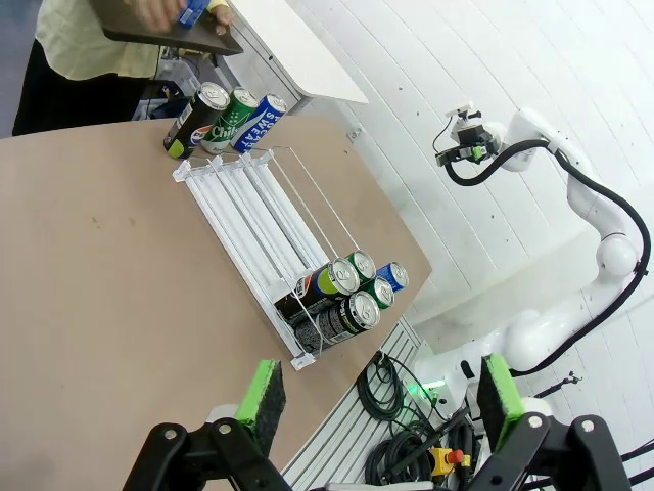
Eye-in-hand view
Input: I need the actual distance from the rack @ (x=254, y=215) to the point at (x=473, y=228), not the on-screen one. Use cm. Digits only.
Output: 160.8
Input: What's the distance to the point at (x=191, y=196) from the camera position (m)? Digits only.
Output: 0.575
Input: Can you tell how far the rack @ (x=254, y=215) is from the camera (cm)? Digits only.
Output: 65.4
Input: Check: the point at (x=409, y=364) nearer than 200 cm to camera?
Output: yes
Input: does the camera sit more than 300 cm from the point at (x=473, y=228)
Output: no
